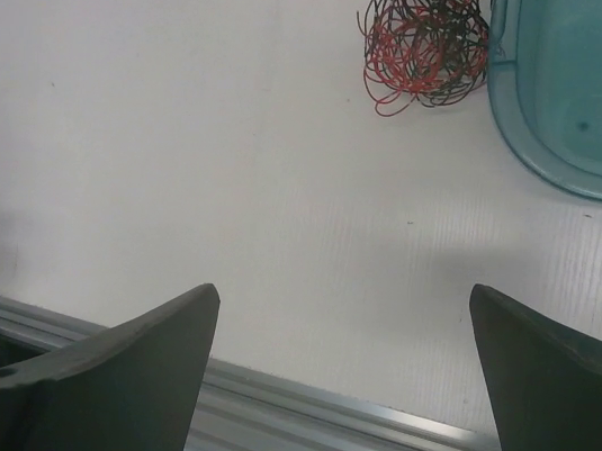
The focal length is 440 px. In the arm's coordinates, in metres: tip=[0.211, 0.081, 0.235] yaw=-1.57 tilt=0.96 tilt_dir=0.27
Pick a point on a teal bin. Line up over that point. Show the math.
Teal bin: at (596, 81)
Spot straight below the gripper: (446, 269)
Gap right in the image ≈ 0.112 m
Gap up in the image ≈ 0.139 m
Image right, in the arm's axes = (cos(yaw), sin(yaw)) = (cos(-1.57), sin(-1.57)) = (0.001, -1.000)
Image up, in the arm's axes = (-sin(yaw), cos(yaw)) = (1.000, 0.001)
Move = gap right * image right + gap up * image up = 0.112 * (0.001, -1.000) + 0.139 * (1.000, 0.001) = (0.139, -0.112) m
Goal = tip + move = (0.211, 0.081) + (0.139, -0.112) = (0.350, -0.031) m
Distance to move = sqrt(0.139^2 + (-0.112)^2) = 0.179 m
Lined up already (within 0.02 m)? 0.179 >= 0.02, so no
